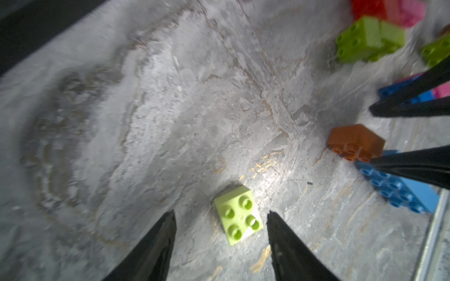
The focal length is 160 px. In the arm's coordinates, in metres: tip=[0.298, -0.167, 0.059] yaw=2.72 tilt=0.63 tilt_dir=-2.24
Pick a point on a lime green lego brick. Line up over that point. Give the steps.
Lime green lego brick: at (238, 214)
Spot straight below the gripper: (214, 203)
Gap right in the image ≈ 0.019 m
Gap up in the image ≈ -0.007 m
Image right, in the arm's axes = (cos(yaw), sin(yaw)) = (cos(2.72), sin(2.72)) = (-0.912, 0.409)
Image up, in the arm's axes = (-sin(yaw), cos(yaw)) = (-0.409, -0.912)
Move = gap right × image right + gap up × image up = 0.019 × (-0.912, 0.409) + (-0.007) × (-0.409, -0.912) = (-0.014, 0.014) m
Goal = tip + move = (0.298, -0.167) + (-0.014, 0.014) = (0.284, -0.153) m
Length of the move = √((-0.014)² + 0.014²) = 0.01980 m
Already lined up (within 0.02 m)? 0.01980 < 0.02, so yes
